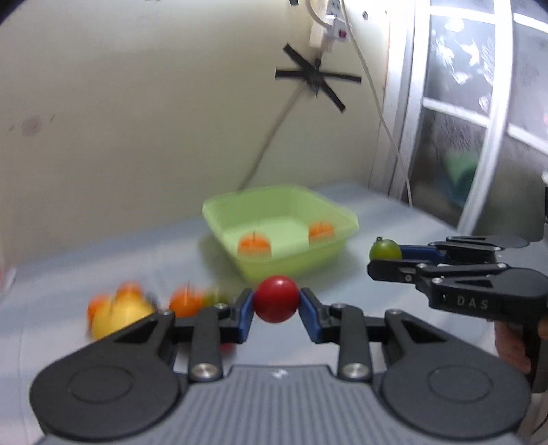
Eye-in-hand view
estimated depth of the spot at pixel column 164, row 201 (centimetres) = 40.5
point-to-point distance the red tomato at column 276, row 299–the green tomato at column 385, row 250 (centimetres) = 10.8
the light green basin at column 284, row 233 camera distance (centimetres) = 40.4
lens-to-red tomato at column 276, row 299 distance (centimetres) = 13.2
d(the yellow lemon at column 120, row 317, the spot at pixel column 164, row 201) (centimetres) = 27.6
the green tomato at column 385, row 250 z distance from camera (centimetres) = 19.3
